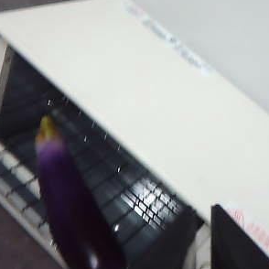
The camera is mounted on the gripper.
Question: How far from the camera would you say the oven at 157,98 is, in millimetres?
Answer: 429 millimetres or so.

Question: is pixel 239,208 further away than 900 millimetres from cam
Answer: Nope.

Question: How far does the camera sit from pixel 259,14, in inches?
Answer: 27.8 inches, roughly.

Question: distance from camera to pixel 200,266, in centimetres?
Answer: Depth: 36.6 centimetres.

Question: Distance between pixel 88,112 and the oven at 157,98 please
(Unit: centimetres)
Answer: They're about 8.3 centimetres apart.

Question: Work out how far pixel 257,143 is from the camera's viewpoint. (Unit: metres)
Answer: 0.438 metres.

